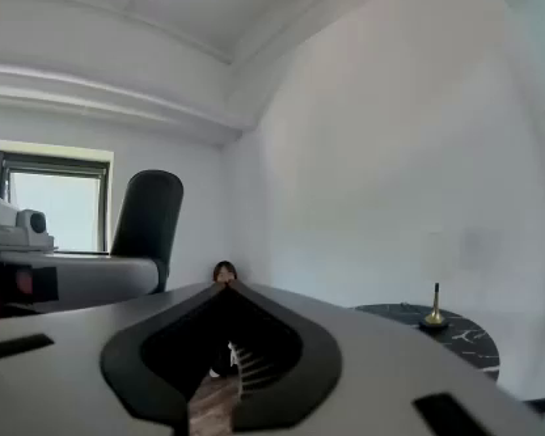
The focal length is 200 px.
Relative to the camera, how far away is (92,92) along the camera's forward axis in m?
0.71

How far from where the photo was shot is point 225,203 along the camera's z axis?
1894 millimetres

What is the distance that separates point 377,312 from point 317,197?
2.399 ft

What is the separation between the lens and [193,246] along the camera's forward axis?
1614 mm

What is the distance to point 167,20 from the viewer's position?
129.8cm

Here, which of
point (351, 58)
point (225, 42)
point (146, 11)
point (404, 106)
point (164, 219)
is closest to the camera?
point (164, 219)

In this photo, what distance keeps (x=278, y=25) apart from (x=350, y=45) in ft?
3.07

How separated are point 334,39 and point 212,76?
1.40 meters

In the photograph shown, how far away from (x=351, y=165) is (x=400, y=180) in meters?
0.28

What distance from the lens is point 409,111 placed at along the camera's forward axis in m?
0.86

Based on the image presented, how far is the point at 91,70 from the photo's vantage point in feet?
2.04

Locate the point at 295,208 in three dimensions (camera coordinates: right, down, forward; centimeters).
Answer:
(15.9, -6.2, 138.2)

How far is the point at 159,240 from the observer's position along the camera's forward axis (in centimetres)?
12.2

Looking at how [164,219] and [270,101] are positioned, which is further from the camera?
[270,101]

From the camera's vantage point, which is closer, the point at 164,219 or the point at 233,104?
the point at 164,219

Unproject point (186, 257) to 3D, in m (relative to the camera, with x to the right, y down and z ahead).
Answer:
(-0.705, 0.347, 1.562)

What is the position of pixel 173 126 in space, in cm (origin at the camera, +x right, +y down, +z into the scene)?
(-78.4, -73.2, 134.3)

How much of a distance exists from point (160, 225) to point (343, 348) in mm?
123

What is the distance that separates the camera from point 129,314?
0.06 meters

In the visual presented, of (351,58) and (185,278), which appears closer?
(351,58)

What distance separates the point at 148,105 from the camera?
3.267ft

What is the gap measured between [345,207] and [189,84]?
71.24 inches

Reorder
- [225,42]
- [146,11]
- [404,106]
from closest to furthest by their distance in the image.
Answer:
[404,106]
[146,11]
[225,42]
